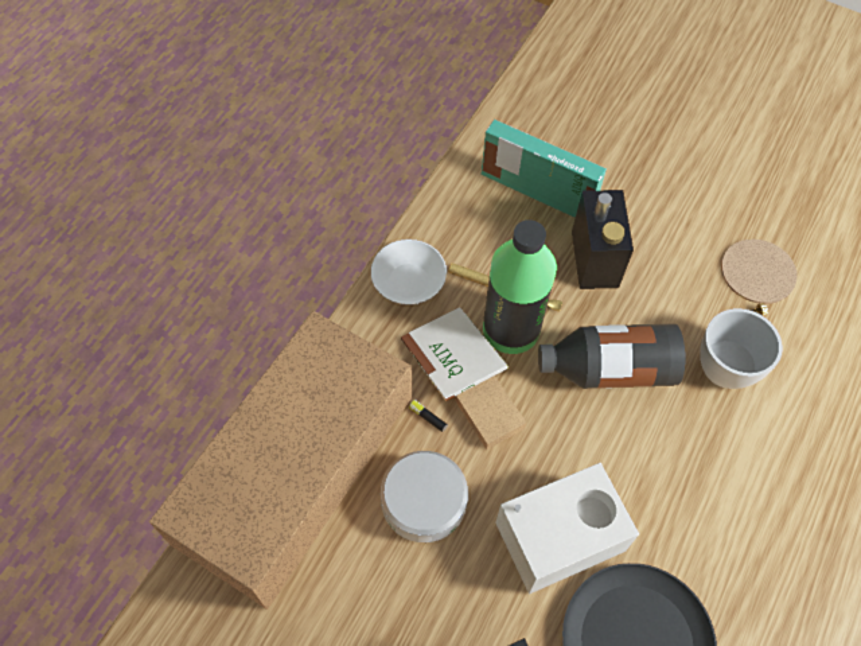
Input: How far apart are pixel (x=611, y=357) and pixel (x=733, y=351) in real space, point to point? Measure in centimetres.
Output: 16
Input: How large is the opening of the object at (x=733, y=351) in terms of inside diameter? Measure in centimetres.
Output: 7
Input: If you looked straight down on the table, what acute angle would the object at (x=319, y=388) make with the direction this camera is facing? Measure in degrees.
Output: 30
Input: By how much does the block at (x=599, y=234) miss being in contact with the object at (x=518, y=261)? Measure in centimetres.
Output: 6
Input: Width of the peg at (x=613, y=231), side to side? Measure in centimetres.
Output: 2
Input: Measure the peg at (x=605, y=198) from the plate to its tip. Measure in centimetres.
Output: 3
